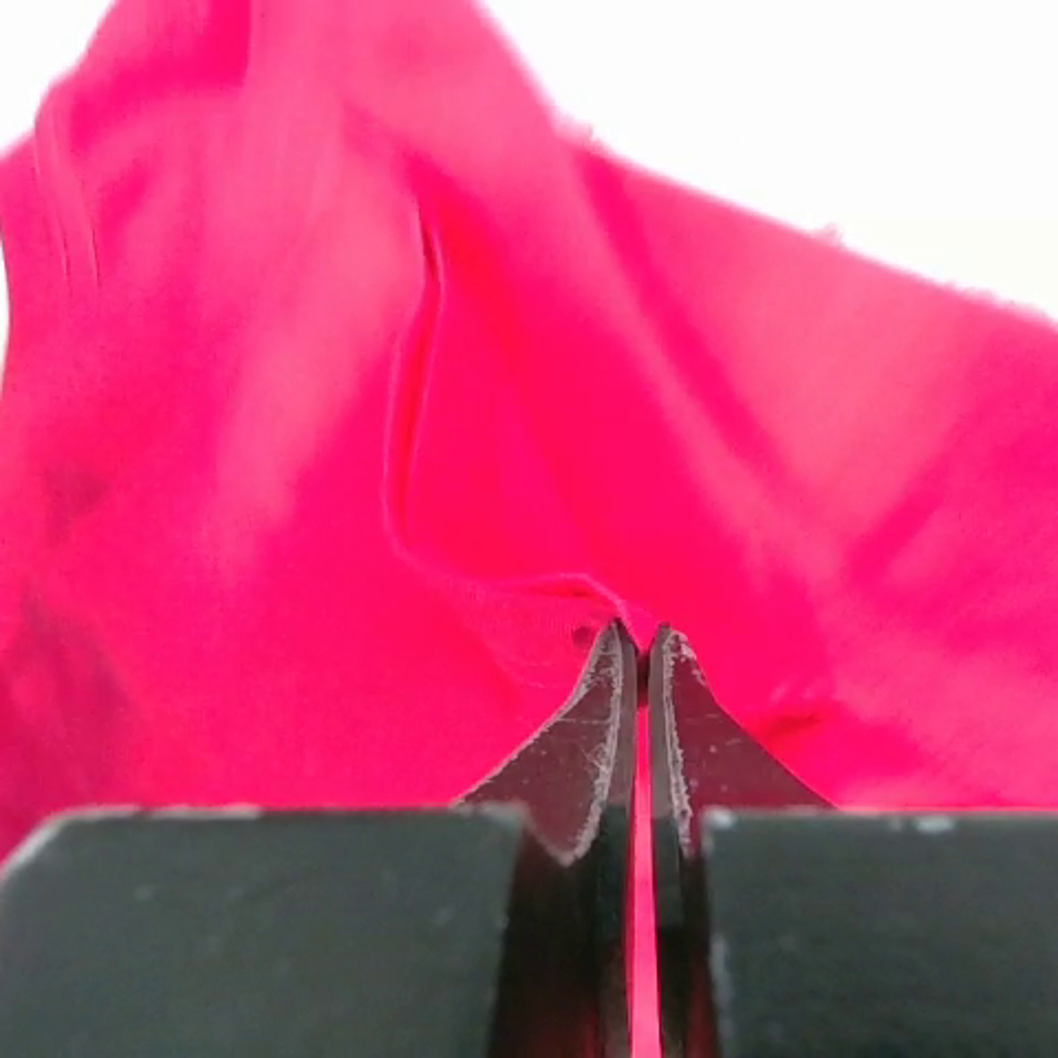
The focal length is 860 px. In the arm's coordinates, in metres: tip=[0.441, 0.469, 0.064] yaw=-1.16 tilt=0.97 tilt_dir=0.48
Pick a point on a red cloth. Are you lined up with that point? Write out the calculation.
Red cloth: pixel (393, 391)
Going straight down, the gripper lands at: (664, 645)
Gap right in the picture: about -0.058 m
Gap up in the picture: about 0.056 m
Picture right, in the arm's axes = (cos(yaw), sin(yaw)) = (cos(-1.16), sin(-1.16)) = (0.399, -0.917)
Picture up, in the arm's axes = (-sin(yaw), cos(yaw)) = (0.917, 0.399)
Move = gap right * picture right + gap up * picture up = -0.058 * (0.399, -0.917) + 0.056 * (0.917, 0.399) = (0.028, 0.076) m
Target = tip + move = (0.441, 0.469) + (0.028, 0.076) = (0.469, 0.545) m
Length of the move = sqrt(0.028^2 + 0.076^2) = 0.081 m
Lined up (within 0.02 m)? 0.081 >= 0.02, so no
